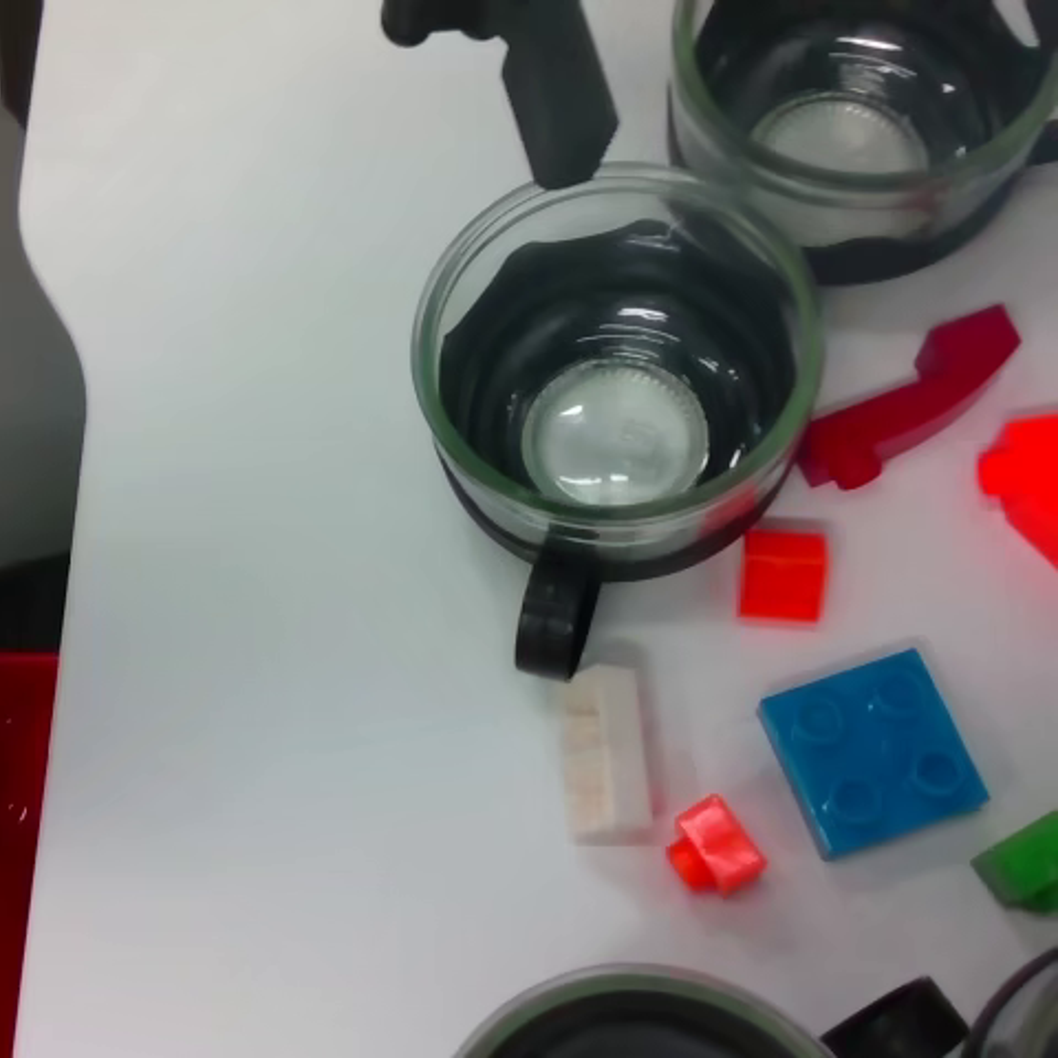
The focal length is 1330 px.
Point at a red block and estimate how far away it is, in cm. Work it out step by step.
Location: (713, 854)
Edges: (679, 875), (742, 829)
Size in the image = sqrt((742 - 679)^2 + (875 - 829)^2) = 78 px
Physical size: about 1.5 cm
Distance from the camera = focal length * physical size / size in the image = 1330 * 1.5 / 78 = 25.6 cm
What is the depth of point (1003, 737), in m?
0.266
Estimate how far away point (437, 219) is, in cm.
33.0
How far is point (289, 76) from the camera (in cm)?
35.2
